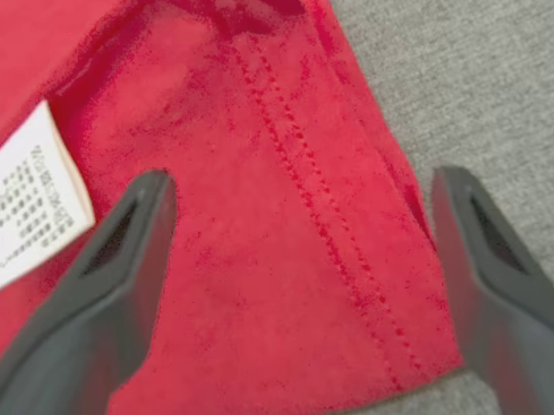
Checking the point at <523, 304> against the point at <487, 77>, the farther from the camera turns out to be the point at <487, 77>.
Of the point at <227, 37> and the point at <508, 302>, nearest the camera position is the point at <508, 302>.
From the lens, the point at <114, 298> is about 8.3 centimeters away.
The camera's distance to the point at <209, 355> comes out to 13.8 centimeters.
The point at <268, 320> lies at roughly 13.6 centimeters from the camera.
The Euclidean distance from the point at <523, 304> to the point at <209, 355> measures 7.4 centimeters.
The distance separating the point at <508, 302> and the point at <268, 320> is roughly 6.2 centimeters.
